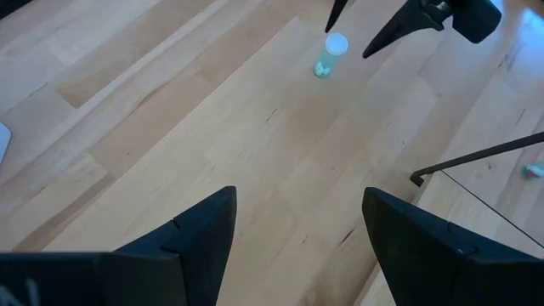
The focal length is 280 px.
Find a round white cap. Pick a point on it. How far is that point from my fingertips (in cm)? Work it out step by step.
Where the fingertips would meet: at (300, 203), depth ≈ 11.0 cm
Round white cap: at (337, 45), depth ≈ 32.0 cm
Forward = object depth - fingertip depth = 32.0 - 11.0 = 21.0 cm
Right of the fingertips ≈ 6.3 cm
Down from the fingertips ≈ -14.8 cm
Distance = sqrt(forward^2 + right^2 + down^2) = sqrt(21.0^2 + 6.3^2 + (-14.8)^2) = 26.5 cm
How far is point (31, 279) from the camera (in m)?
0.035
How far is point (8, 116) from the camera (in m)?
0.302
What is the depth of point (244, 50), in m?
0.369
